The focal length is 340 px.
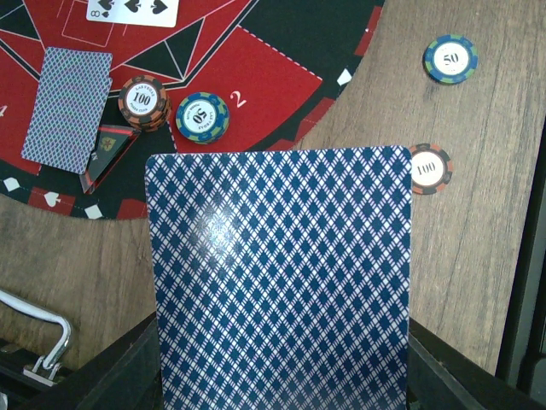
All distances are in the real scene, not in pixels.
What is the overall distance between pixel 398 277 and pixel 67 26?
36.1cm

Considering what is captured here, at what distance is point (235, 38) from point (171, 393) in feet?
0.908

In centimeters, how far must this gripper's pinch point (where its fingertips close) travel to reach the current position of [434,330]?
20.6

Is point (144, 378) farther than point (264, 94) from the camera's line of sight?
No

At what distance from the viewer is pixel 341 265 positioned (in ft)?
0.238

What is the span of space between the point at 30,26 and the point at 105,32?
0.244 feet

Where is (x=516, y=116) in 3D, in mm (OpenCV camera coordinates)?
(186, -71, 256)

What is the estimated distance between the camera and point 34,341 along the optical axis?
0.285m

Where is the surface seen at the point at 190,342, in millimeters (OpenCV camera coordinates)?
(-20, 31, 77)

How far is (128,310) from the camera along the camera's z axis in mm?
279

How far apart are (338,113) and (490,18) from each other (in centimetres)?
14.2

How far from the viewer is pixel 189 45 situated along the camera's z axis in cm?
28.6

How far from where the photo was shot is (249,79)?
0.913ft

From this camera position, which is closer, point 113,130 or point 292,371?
point 292,371

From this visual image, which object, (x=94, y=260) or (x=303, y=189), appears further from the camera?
(x=94, y=260)

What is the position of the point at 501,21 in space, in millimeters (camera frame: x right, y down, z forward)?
(178, -147, 262)

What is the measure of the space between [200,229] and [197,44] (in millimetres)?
261

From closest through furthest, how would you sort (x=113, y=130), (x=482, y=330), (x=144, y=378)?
(x=144, y=378) < (x=482, y=330) < (x=113, y=130)

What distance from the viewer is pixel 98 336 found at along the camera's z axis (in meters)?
0.280

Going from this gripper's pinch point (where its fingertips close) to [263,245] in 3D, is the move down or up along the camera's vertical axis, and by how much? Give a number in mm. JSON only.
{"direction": "up", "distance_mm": 26}

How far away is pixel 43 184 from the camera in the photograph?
29.2 cm

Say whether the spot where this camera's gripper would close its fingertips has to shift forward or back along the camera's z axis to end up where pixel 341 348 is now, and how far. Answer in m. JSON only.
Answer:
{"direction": "back", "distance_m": 0.022}

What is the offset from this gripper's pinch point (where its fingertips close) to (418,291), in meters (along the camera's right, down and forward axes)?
(0.108, 0.030, 0.160)

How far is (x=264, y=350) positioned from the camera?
0.230 ft

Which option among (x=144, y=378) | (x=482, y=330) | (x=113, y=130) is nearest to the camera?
(x=144, y=378)

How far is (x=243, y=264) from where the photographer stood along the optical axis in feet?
0.245
